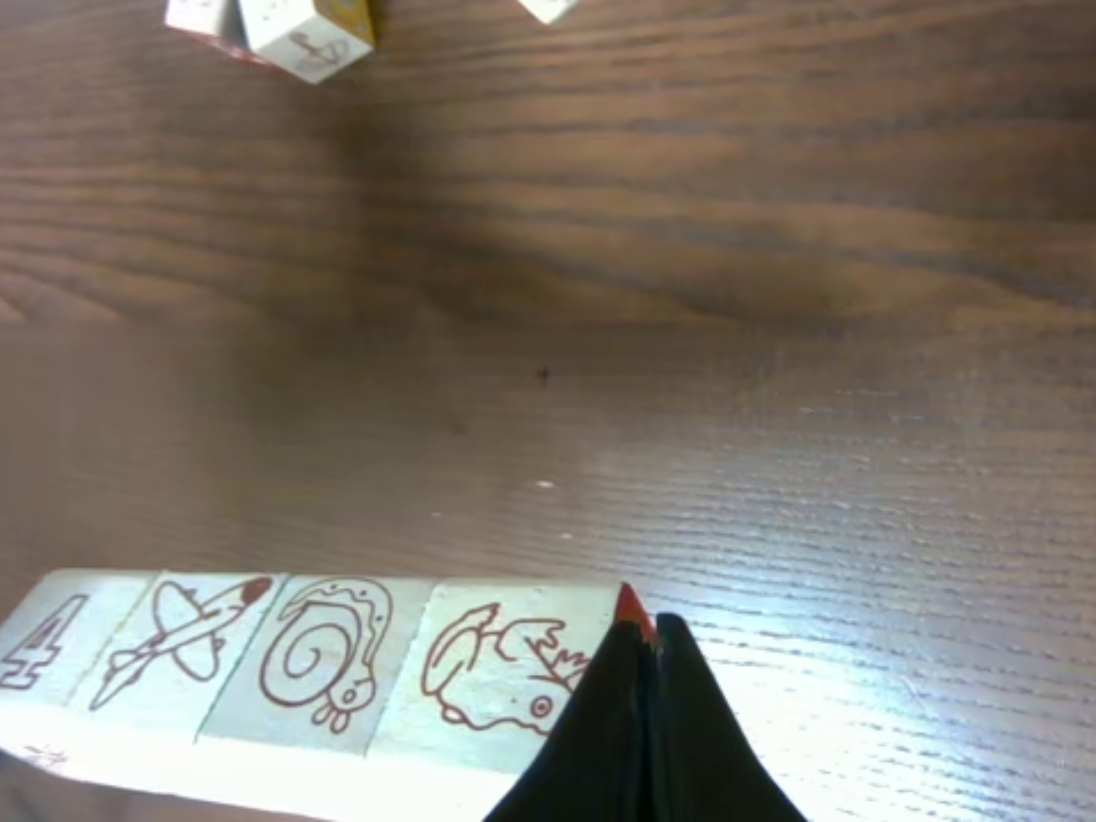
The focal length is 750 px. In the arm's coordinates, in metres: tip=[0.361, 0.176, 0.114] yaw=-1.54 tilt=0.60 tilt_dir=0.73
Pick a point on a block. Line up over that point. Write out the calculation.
Block: at (310, 35)
Going straight down, the gripper lands at: (806, 543)
Error right in the picture ≈ -0.159 m
Error up in the picture ≈ 0.162 m
Picture right, in the arm's axes = (cos(yaw), sin(yaw)) = (cos(-1.54), sin(-1.54)) = (0.031, -1.000)
Picture up, in the arm's axes = (-sin(yaw), cos(yaw)) = (1.000, 0.031)
Move = error right * picture right + error up * picture up = -0.159 * (0.031, -1.000) + 0.162 * (1.000, 0.031) = (0.157, 0.164) m
Target = tip + move = (0.361, 0.176) + (0.157, 0.164) = (0.518, 0.340) m
Length of the move = sqrt(0.157^2 + 0.164^2) = 0.227 m
Lined up already (within 0.02 m)? 0.227 >= 0.02, so no
